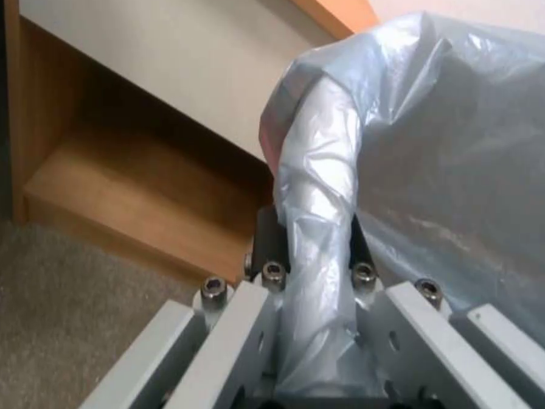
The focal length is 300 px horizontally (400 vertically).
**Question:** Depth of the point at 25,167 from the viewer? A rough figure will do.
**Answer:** The point at 25,167 has a depth from the camera of 43 cm.

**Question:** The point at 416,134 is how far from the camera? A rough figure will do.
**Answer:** Seen from the camera, the point at 416,134 lies at a depth of 16 cm.

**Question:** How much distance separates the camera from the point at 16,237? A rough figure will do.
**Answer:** Along the camera's viewing axis, the point at 16,237 is 46 cm out.

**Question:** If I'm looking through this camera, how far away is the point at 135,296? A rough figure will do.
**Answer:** The point at 135,296 is at a depth of 51 cm.

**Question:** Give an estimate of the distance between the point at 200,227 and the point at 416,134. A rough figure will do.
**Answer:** The estimated distance from the point at 416,134 to the point at 200,227 is 47 cm.

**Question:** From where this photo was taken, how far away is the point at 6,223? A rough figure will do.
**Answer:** The distance between the lens and the point at 6,223 is 46 cm.

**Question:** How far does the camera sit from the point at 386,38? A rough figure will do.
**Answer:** Along the camera's viewing axis, the point at 386,38 is 14 cm out.

